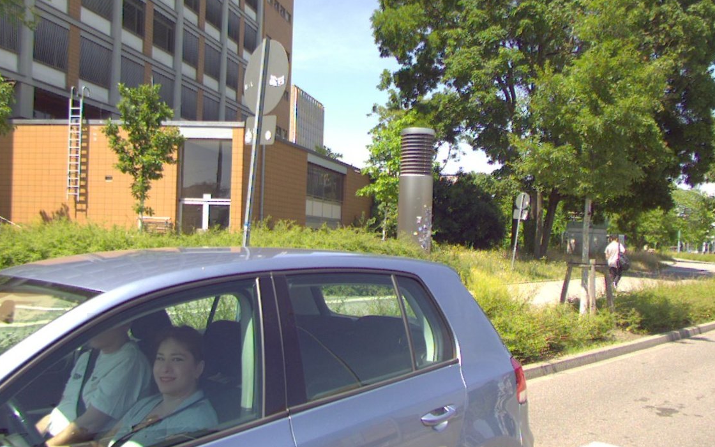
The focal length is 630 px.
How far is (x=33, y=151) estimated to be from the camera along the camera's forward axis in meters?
23.0

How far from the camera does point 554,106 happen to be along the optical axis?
434 inches

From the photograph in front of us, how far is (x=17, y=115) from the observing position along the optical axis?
2669 centimetres

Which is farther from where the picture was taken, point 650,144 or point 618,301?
point 650,144

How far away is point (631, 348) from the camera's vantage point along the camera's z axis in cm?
983

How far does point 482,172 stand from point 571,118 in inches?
808

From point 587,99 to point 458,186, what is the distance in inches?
1228

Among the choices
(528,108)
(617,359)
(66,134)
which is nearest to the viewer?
(617,359)

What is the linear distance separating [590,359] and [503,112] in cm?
2582

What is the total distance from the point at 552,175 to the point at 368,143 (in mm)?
11466

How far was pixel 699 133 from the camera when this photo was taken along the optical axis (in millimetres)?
32154

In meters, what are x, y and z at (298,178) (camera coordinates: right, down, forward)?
(-2.59, -1.86, 27.13)

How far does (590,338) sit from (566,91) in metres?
3.93

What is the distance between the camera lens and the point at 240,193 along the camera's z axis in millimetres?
22035

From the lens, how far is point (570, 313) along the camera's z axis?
1020 centimetres

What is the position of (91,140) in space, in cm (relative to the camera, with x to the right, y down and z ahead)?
(-995, -301, 2278)

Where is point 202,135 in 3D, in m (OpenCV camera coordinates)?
(-5.57, -3.03, 22.21)

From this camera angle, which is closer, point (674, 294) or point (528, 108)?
point (528, 108)

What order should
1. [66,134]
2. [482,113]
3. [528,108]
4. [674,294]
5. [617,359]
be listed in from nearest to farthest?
[617,359], [528,108], [674,294], [66,134], [482,113]

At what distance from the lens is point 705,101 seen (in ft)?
98.0

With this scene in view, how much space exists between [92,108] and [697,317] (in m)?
29.6

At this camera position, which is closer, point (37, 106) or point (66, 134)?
point (66, 134)

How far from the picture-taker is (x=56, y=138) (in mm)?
22921
